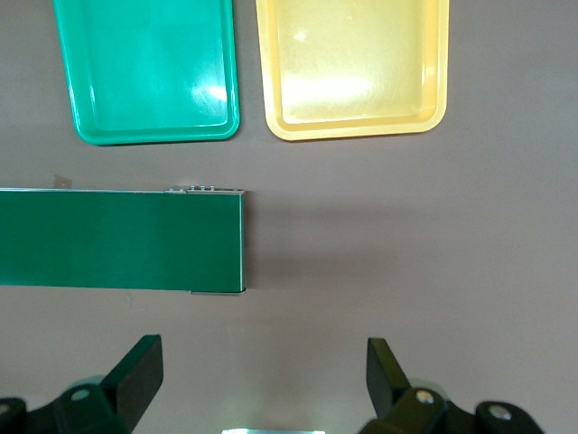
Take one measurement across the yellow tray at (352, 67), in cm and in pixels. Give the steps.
Actual size ≈ 26.7 cm
Edges: (262, 70), (446, 70)
Size in the image = 446 − 262 = 184 px
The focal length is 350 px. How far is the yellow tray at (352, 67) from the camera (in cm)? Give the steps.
Distance from the camera = focal length × actual size ÷ size in the image = 350 × 26.7 ÷ 184 = 50.8 cm
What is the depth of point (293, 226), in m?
0.577
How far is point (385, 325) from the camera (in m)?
0.612
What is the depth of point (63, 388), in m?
0.652
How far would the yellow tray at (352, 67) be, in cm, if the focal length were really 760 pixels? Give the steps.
Distance from the camera = focal length × actual size ÷ size in the image = 760 × 26.7 ÷ 184 = 110.3 cm
